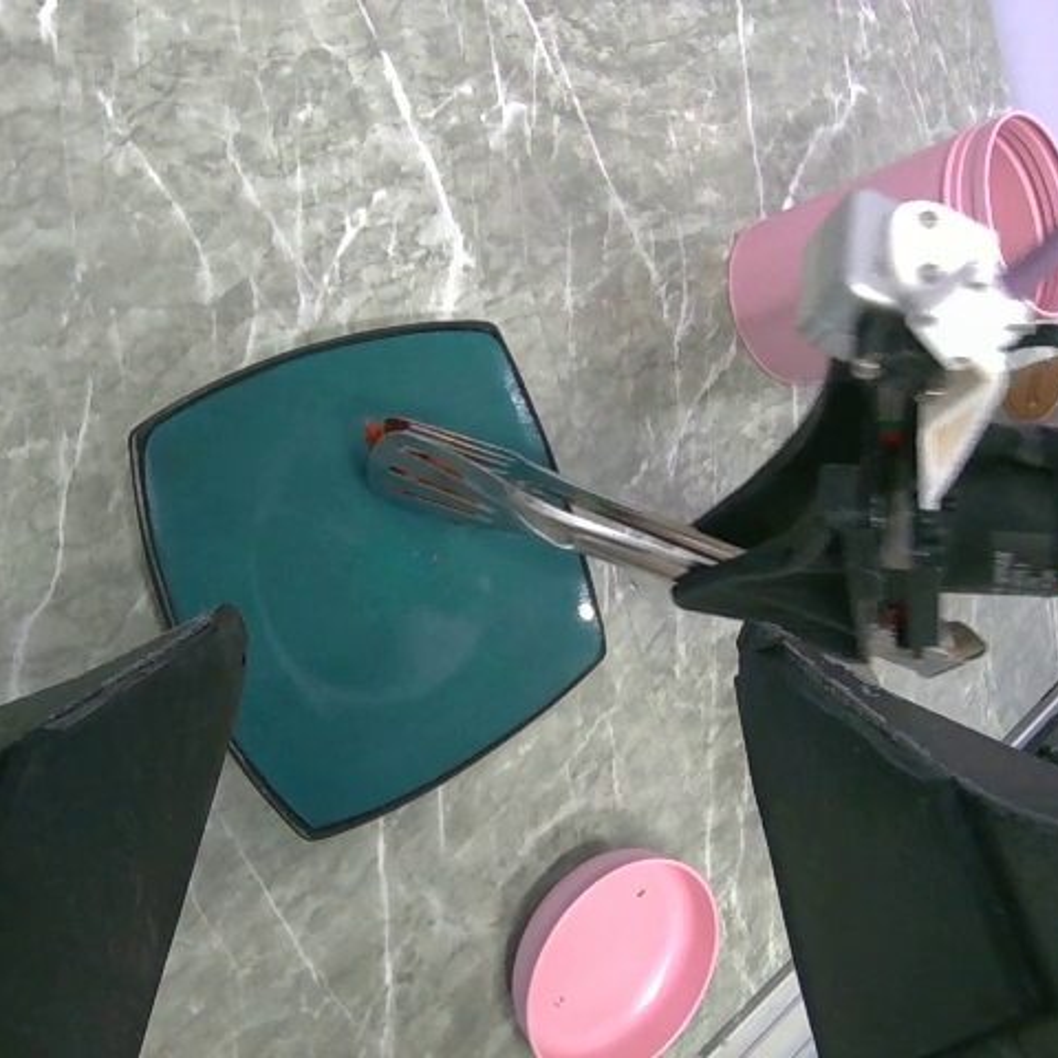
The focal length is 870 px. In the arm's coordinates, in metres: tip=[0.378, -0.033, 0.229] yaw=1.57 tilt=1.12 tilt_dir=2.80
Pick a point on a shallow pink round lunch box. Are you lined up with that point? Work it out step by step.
Shallow pink round lunch box: at (620, 946)
Going straight down, the gripper lands at: (183, 640)
Offset right in the image ≈ 0.218 m
Offset up in the image ≈ -0.150 m
Image right, in the arm's axes = (cos(yaw), sin(yaw)) = (cos(1.57), sin(1.57)) = (0.001, 1.000)
Image up, in the arm's axes = (-sin(yaw), cos(yaw)) = (-1.000, 0.001)
Move = offset right × image right + offset up × image up = 0.218 × (0.001, 1.000) + (-0.150) × (-1.000, 0.001) = (0.150, 0.218) m
Target = tip + move = (0.378, -0.033) + (0.150, 0.218) = (0.528, 0.185) m
Length of the move = √(0.150² + 0.218²) = 0.265 m
Lined up (within 0.02 m)? 0.265 ≥ 0.02, so no
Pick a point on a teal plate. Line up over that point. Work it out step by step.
Teal plate: at (415, 638)
Going straight down, the gripper lands at: (183, 640)
Offset right in the image ≈ 0.091 m
Offset up in the image ≈ 0.002 m
Image right, in the arm's axes = (cos(yaw), sin(yaw)) = (cos(1.57), sin(1.57)) = (0.001, 1.000)
Image up, in the arm's axes = (-sin(yaw), cos(yaw)) = (-1.000, 0.001)
Move = offset right × image right + offset up × image up = 0.091 × (0.001, 1.000) + 0.002 × (-1.000, 0.001) = (-0.002, 0.091) m
Target = tip + move = (0.378, -0.033) + (-0.002, 0.091) = (0.376, 0.058) m
Length of the move = √((-0.002)² + 0.091²) = 0.091 m
Already lined up (within 0.02 m)? 0.091 ≥ 0.02, so no
